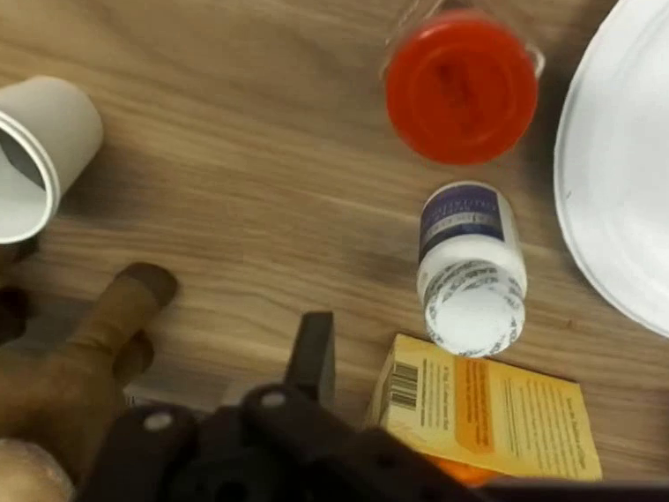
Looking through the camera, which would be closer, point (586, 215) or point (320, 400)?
point (320, 400)

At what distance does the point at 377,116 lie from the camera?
0.303 meters

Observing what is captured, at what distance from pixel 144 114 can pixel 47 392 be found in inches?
5.28

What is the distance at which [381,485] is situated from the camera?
0.282 ft

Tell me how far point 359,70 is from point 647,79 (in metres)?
0.126

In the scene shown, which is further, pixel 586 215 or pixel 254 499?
pixel 586 215

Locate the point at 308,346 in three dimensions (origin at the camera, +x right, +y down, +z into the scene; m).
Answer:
(-0.005, 0.020, 0.137)

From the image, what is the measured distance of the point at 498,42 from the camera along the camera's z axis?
17.3 cm

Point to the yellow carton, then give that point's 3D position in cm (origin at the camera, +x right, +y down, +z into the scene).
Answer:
(485, 406), at (7.8, 8.0, 33.0)

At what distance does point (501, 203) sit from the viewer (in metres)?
0.299

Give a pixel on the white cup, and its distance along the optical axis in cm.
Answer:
(71, 123), 30.0 cm

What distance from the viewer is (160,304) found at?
0.361m

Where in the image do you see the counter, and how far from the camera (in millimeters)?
(243, 164), 327 millimeters

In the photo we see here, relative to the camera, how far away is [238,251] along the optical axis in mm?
354

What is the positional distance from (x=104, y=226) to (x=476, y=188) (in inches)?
7.85

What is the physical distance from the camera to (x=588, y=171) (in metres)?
0.283

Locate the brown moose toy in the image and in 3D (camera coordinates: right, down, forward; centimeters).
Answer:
[32, 393], at (-12.5, 5.9, 28.1)

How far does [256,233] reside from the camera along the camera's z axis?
346 mm

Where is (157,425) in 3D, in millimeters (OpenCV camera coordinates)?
(-28, 28, 107)

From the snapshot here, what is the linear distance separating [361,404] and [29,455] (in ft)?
0.670

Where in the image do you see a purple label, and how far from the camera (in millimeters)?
(461, 213), 275 millimeters

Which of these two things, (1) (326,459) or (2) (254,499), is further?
(2) (254,499)

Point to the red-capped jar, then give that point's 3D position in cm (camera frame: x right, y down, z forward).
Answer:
(461, 80), at (3.6, -4.8, 17.9)
